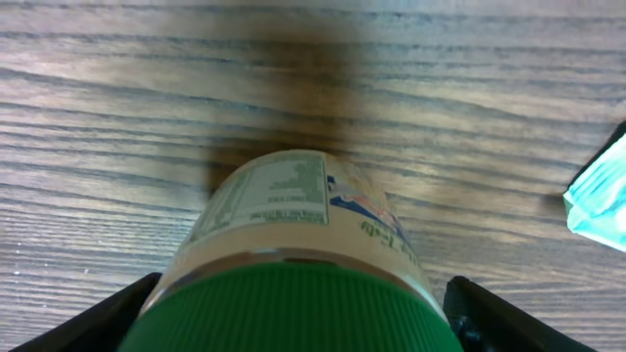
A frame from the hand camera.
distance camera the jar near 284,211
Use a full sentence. The jar near 284,211 lies at roughly 7cm from the camera.
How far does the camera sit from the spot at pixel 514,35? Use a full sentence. In this image, the depth of the spot at pixel 514,35 is roughly 9cm.
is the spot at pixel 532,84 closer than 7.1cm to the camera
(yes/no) No
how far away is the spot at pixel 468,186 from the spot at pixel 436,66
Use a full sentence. The estimated distance from the spot at pixel 468,186 to the spot at pixel 436,66 is 4cm.
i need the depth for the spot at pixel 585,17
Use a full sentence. The distance from the camera to the spot at pixel 585,17 comes out to 9cm.
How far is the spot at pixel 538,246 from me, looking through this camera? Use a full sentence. The spot at pixel 538,246 appears at a camera distance of 12cm.
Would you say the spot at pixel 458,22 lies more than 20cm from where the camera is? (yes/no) No
